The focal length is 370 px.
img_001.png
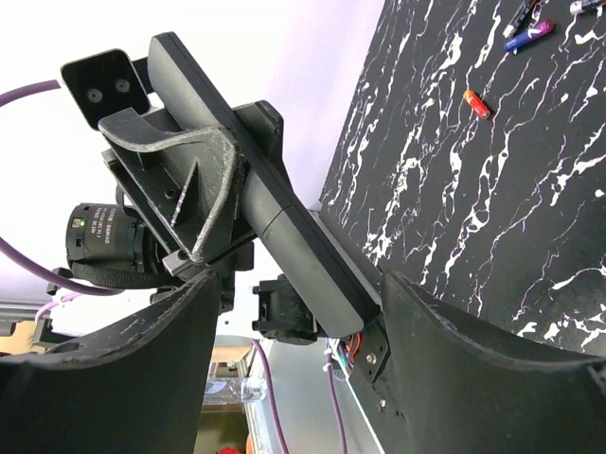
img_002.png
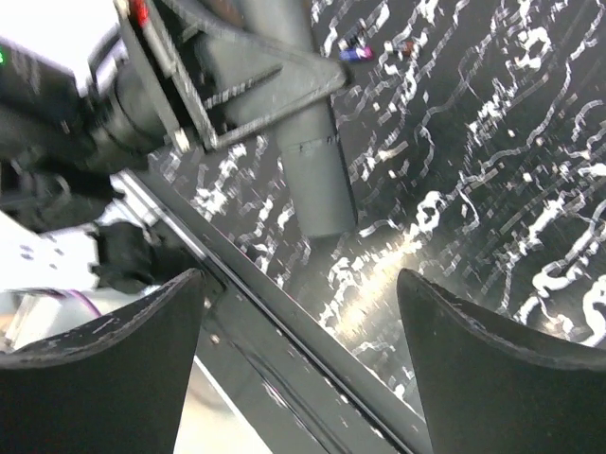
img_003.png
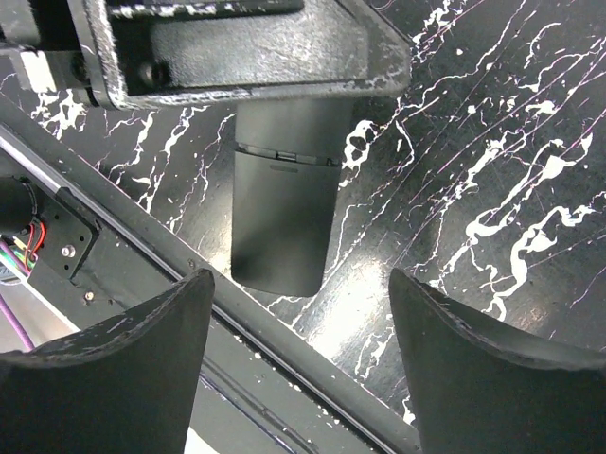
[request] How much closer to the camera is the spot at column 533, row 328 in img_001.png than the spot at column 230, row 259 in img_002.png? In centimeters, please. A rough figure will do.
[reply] 24 centimeters
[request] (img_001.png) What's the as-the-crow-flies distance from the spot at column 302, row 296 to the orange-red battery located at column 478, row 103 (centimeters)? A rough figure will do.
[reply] approximately 33 centimeters
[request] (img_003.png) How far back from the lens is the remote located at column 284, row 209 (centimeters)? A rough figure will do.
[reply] approximately 13 centimeters
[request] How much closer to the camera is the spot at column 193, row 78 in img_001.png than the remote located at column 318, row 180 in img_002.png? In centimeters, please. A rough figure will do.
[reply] 7 centimeters
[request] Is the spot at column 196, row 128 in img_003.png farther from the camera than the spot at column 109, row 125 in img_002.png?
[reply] yes
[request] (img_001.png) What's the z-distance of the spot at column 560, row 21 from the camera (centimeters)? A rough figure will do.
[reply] approximately 32 centimeters
